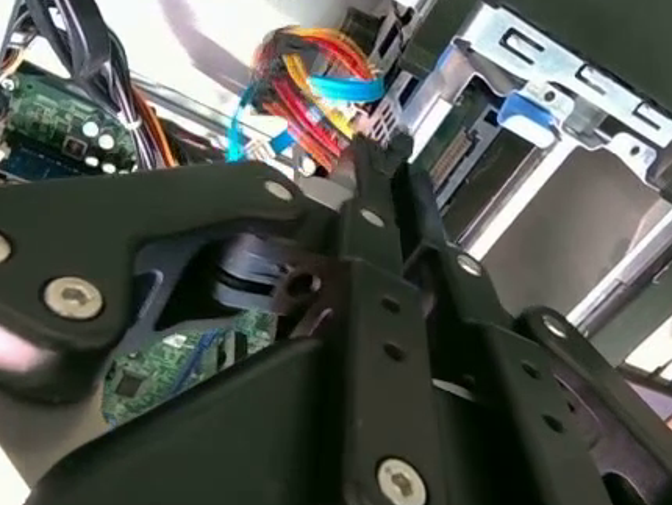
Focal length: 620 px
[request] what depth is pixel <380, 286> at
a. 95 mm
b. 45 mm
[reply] a
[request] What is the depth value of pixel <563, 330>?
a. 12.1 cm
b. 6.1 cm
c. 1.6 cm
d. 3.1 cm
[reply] a
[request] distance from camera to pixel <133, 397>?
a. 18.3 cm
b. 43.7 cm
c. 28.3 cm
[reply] b
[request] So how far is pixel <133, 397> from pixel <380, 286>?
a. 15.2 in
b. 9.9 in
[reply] a
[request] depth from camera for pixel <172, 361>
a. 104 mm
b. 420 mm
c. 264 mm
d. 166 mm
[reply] b
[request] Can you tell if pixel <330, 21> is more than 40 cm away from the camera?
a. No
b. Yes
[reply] a
